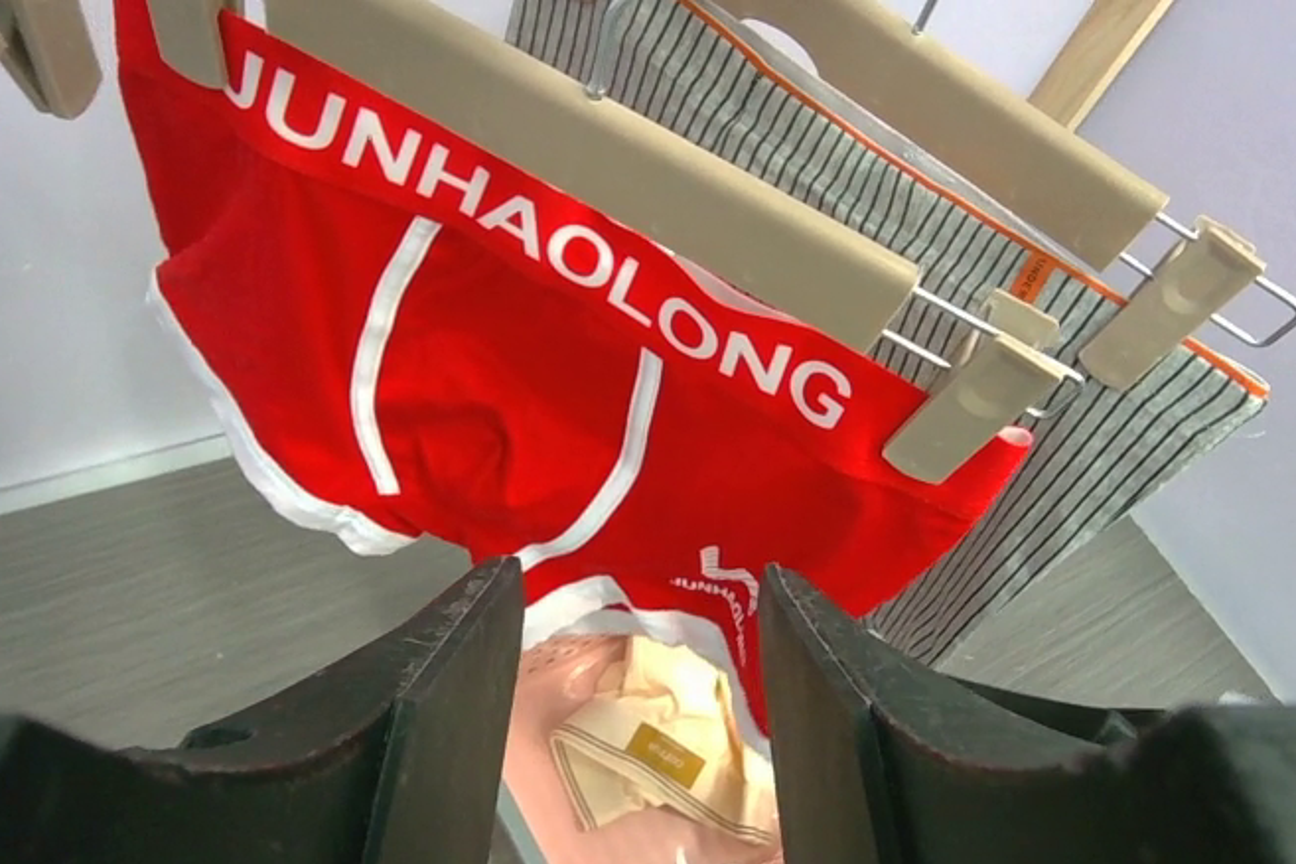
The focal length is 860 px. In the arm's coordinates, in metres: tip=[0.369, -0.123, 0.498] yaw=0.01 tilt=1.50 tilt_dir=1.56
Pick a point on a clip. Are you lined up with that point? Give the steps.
Clip: at (1210, 267)
Where the gripper would land, going straight down: below the picture
Offset right in the picture ≈ 0.174 m
Offset up in the picture ≈ 0.124 m
Picture right, in the arm's axes = (cos(yaw), sin(yaw)) = (cos(0.01), sin(0.01)) = (1.000, 0.010)
Picture up, in the arm's axes = (-sin(yaw), cos(yaw)) = (-0.010, 1.000)
Move = offset right × picture right + offset up × picture up = 0.174 × (1.000, 0.010) + 0.124 × (-0.010, 1.000) = (0.173, 0.126) m
Target = tip + move = (0.369, -0.123) + (0.173, 0.126) = (0.542, 0.003) m
Length of the move = √(0.173² + 0.126²) = 0.214 m
Lined up (within 0.02 m)? 0.214 ≥ 0.02, so no
